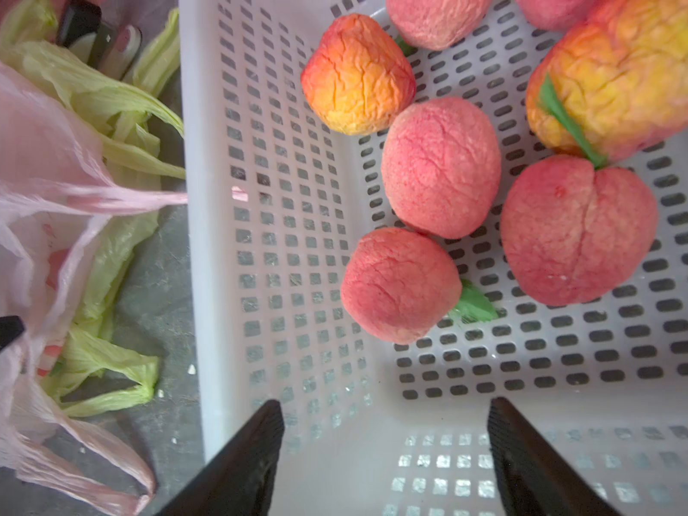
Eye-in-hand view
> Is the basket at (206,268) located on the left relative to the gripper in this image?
yep
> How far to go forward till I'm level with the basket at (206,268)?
0.048m
